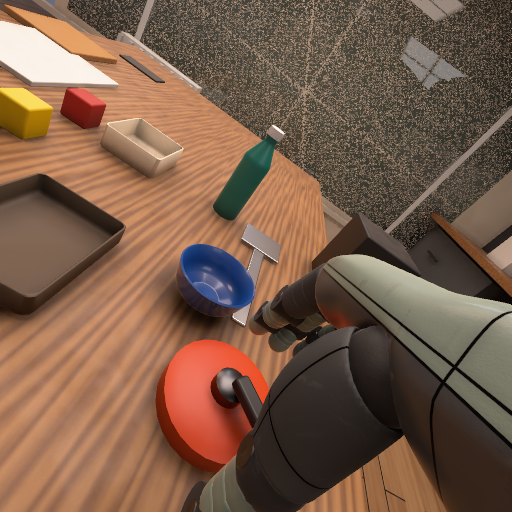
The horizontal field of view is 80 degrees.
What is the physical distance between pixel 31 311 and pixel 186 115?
0.907 m

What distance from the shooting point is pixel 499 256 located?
2273mm

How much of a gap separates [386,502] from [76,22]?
150.67 inches

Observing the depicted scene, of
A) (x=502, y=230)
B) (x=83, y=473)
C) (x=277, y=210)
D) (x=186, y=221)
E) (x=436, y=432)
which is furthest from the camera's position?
(x=502, y=230)

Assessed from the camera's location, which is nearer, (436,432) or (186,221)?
(436,432)

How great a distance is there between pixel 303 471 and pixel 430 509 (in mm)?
1881

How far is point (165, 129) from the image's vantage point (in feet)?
2.634

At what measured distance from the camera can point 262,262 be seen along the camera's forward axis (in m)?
0.585

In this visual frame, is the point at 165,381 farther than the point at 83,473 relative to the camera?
Yes

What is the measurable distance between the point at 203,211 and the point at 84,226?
0.813ft

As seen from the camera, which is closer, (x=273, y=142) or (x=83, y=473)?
(x=83, y=473)

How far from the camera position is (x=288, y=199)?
38.86 inches

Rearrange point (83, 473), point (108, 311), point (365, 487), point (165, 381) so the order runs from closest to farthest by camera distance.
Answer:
1. point (83, 473)
2. point (165, 381)
3. point (108, 311)
4. point (365, 487)

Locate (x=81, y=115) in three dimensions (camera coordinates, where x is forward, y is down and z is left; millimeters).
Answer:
(545, -254, 315)

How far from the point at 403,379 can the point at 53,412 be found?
26.3 centimetres

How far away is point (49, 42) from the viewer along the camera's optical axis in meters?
0.741

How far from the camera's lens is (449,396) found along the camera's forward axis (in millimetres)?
61

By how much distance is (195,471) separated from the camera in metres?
0.257

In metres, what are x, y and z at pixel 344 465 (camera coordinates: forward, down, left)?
(0.086, 0.060, -0.025)

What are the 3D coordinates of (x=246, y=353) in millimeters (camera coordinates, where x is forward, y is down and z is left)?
(389, 126, 12)

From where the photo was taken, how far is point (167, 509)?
0.228 metres

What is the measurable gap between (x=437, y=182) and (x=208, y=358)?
3005 mm

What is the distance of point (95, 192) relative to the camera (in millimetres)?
448
